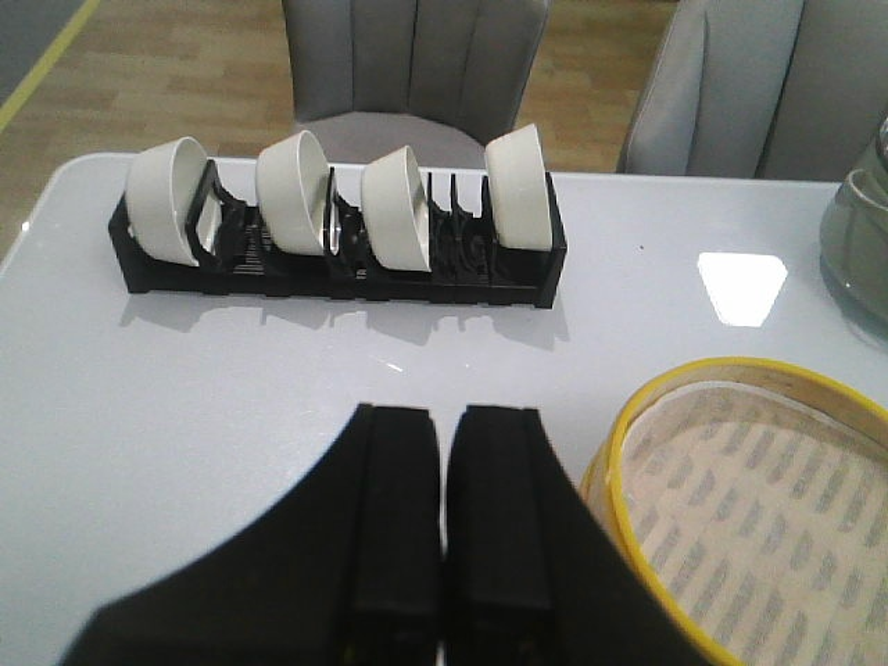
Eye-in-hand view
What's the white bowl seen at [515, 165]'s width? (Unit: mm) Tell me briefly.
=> About 50 mm, judging by the image.
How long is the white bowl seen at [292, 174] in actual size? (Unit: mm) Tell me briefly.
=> Somewhere around 103 mm.
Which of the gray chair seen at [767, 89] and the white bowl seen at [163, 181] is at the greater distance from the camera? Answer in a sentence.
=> The gray chair is farther.
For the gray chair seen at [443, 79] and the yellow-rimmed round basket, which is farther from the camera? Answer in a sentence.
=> The gray chair is further away.
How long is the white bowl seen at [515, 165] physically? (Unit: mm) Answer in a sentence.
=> I make the white bowl seen at [515, 165] about 106 mm.
